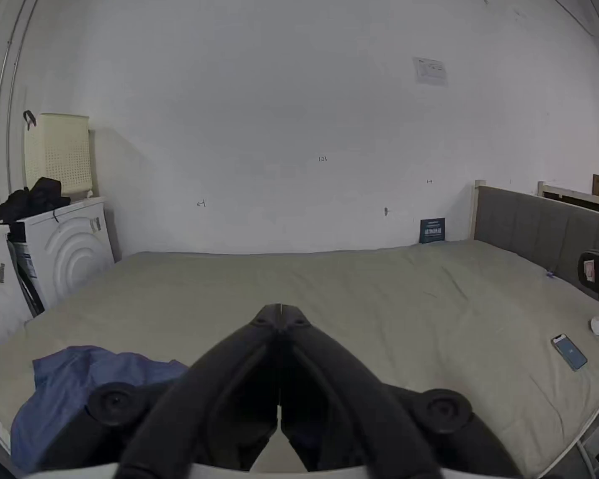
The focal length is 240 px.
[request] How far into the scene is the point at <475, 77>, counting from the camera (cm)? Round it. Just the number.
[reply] 97
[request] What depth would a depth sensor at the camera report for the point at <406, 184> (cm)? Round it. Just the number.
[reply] 116
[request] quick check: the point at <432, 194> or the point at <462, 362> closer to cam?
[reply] point at <462, 362>
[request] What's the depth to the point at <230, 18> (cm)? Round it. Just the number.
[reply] 84
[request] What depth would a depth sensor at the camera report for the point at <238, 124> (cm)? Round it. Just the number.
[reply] 104
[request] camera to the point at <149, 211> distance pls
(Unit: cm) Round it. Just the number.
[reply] 115
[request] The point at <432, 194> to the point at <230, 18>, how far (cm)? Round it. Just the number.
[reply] 147
